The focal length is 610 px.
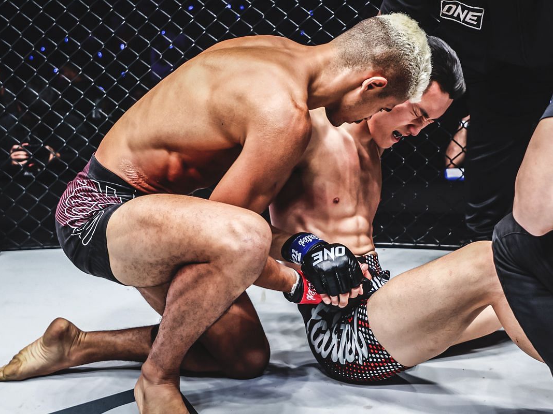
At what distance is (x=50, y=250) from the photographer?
2550 mm

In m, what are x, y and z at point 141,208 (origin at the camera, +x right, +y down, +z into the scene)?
(-0.26, 0.00, 1.19)

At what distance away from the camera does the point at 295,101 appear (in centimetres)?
115

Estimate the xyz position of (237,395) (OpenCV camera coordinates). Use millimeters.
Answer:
(-86, 415, 1339)

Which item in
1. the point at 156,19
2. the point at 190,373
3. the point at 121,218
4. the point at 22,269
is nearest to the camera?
the point at 121,218

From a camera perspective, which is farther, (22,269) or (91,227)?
(22,269)

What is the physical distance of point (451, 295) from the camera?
42.7 inches

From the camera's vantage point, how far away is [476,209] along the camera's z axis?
2.15 metres

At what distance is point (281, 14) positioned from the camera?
294 cm

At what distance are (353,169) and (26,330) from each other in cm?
101

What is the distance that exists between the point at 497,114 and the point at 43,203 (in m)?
2.35

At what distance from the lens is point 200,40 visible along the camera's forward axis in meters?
3.02

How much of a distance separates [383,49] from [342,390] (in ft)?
2.45

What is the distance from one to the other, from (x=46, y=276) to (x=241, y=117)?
4.45ft

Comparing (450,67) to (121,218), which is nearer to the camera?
(121,218)

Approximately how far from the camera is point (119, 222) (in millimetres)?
1208

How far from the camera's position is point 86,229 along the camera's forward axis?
1.28 meters

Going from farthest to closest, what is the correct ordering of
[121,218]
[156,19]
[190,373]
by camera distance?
[156,19]
[190,373]
[121,218]

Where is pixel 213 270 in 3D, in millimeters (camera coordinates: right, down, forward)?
(-118, 119, 1145)

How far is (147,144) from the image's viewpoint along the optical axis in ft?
4.28

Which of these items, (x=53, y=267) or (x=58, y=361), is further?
(x=53, y=267)

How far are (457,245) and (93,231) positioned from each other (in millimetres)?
1814

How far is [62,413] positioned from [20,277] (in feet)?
3.40
